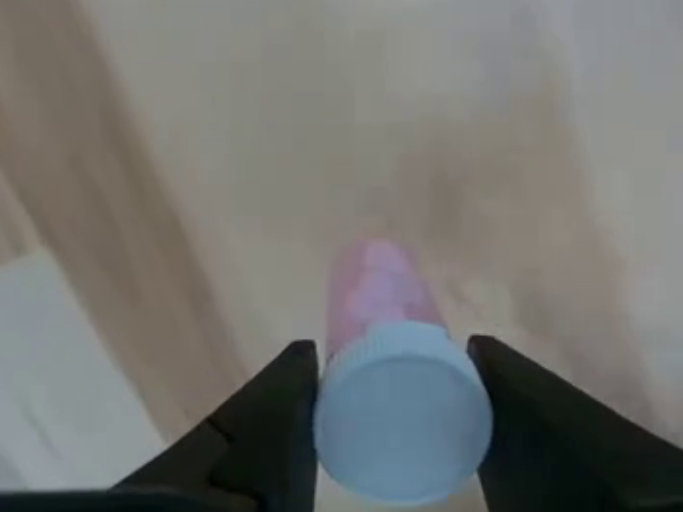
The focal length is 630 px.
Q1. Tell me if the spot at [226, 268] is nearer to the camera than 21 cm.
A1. yes

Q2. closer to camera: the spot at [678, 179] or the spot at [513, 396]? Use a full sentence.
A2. Comparing how far the spot at [678, 179] and the spot at [513, 396] are from the camera, the nearer is the spot at [513, 396].

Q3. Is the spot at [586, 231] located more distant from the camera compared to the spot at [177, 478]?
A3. yes

